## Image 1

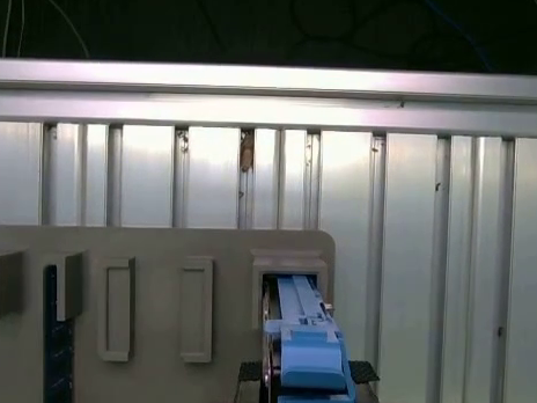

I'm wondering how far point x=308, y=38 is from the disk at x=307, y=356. 106.0 cm.
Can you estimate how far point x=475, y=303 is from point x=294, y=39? 93.1 cm.
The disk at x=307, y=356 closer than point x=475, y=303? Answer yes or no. Yes.
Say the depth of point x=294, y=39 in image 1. 109.3 cm.
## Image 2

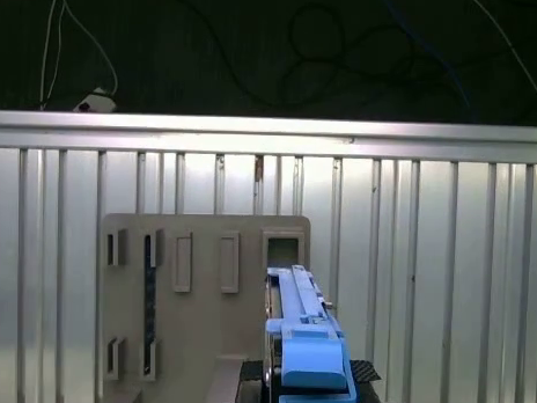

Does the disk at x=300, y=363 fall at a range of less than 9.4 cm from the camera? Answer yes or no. No.
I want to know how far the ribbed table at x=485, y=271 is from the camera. 46.6 cm.
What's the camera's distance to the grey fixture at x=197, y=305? 45.9 cm.
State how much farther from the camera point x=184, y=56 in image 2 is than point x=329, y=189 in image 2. 81.9 cm.
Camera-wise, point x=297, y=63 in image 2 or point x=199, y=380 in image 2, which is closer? Point x=199, y=380 in image 2.
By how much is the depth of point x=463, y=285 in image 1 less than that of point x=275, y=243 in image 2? 15.7 cm.
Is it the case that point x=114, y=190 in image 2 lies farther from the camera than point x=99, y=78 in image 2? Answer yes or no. No.
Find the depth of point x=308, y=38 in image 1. 109.3 cm.
